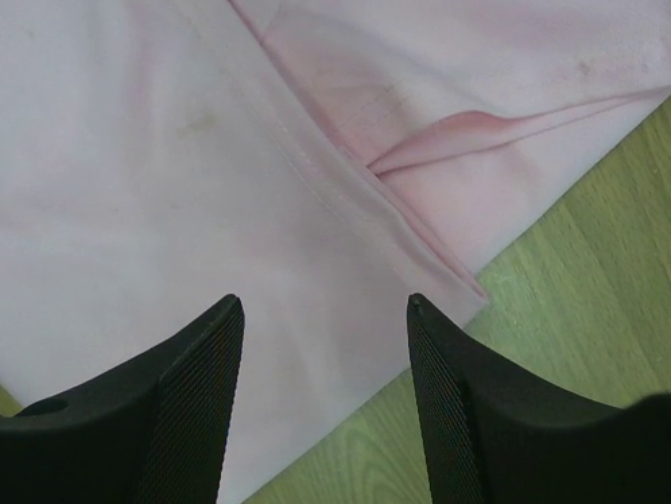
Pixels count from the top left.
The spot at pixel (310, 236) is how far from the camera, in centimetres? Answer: Approx. 20.9 centimetres.
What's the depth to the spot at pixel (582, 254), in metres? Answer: Approx. 0.210 metres.
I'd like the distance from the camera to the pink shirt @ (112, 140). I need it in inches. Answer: Approx. 8.7 inches.
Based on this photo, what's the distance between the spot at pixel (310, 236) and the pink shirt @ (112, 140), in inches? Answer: Approx. 3.7 inches.
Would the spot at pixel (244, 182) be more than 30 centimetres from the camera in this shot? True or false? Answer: False.
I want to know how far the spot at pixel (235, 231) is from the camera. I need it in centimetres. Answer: Approx. 22.0 centimetres.
